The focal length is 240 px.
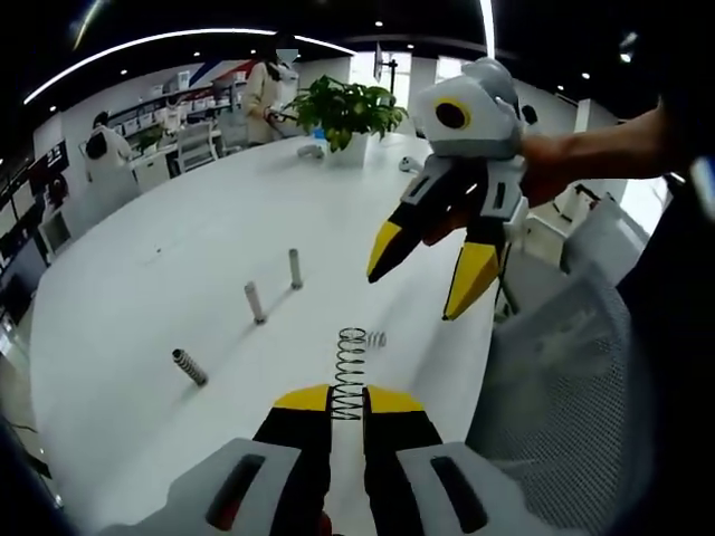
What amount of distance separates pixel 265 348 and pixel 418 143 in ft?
5.25

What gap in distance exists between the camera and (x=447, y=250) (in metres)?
0.41

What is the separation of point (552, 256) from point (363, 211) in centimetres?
264.1

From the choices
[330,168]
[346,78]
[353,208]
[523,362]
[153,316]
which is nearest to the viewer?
[523,362]

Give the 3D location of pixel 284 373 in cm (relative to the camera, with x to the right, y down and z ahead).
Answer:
(-7.0, 9.9, 22.5)

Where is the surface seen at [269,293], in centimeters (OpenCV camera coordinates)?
(-11.1, 2.1, 30.8)

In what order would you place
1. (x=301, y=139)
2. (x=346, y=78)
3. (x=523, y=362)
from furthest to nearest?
1. (x=346, y=78)
2. (x=301, y=139)
3. (x=523, y=362)

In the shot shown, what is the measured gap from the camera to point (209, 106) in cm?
322.9

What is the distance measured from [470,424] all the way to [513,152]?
265mm

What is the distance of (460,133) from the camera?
0.14 meters

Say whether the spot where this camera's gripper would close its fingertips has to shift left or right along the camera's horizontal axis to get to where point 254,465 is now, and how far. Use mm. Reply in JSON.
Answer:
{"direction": "left", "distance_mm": 31}

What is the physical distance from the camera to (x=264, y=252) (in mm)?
374

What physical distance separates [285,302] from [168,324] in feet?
0.58

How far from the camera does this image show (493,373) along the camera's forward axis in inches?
9.17

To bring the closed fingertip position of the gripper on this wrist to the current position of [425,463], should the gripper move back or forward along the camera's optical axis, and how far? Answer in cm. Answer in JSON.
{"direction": "back", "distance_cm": 6.8}

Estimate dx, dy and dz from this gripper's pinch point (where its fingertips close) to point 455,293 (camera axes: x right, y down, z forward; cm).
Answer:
(5.7, -5.0, 1.3)

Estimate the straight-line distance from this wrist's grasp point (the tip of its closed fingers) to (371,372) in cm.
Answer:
12.5

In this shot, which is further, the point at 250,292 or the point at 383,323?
the point at 383,323

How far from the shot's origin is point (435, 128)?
0.500 feet

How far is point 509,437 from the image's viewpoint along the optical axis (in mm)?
166

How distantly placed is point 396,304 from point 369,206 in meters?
0.30

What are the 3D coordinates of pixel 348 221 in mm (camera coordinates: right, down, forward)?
(-7, -112, 462)

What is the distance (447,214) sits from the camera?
191 millimetres

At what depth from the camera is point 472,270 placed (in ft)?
0.41

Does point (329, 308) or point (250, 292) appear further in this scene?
point (329, 308)

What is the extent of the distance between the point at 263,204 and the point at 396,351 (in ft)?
1.47

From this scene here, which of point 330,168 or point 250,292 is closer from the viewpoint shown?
point 250,292
